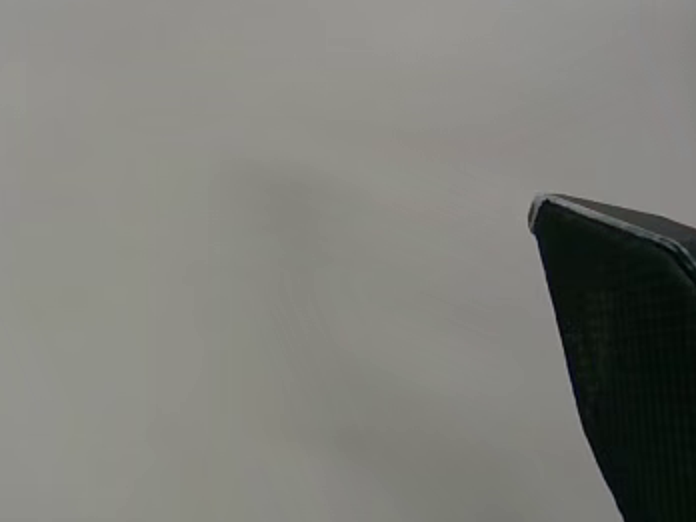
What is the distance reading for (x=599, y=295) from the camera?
0.287ft

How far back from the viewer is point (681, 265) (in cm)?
7.5

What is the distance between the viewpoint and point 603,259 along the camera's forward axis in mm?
87

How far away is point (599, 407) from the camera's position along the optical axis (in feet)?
0.286

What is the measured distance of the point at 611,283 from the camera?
0.279 ft

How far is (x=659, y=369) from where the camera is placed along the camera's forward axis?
76 mm

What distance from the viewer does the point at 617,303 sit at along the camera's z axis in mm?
84

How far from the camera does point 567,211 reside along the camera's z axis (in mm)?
97

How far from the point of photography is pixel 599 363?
87mm
